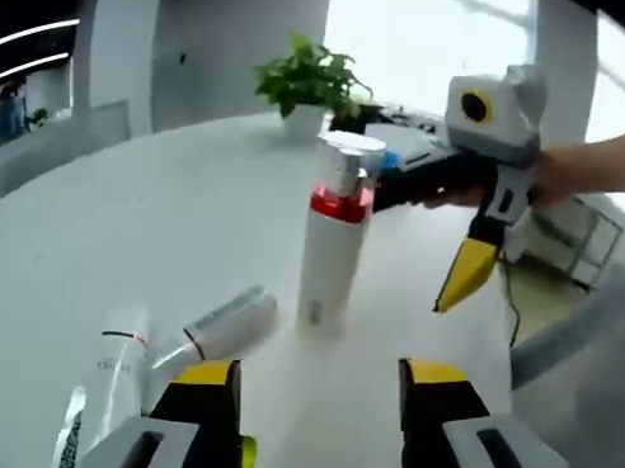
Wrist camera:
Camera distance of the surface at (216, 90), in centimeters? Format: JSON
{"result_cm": 235.0}
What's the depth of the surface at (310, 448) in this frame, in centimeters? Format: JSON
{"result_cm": 14.1}
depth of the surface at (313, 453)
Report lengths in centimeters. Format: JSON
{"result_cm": 13.8}
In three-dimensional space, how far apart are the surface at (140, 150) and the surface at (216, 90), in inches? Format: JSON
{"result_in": 82.5}
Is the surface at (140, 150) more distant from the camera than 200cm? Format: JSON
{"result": false}
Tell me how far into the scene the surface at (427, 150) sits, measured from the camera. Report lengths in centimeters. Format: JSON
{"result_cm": 22.1}
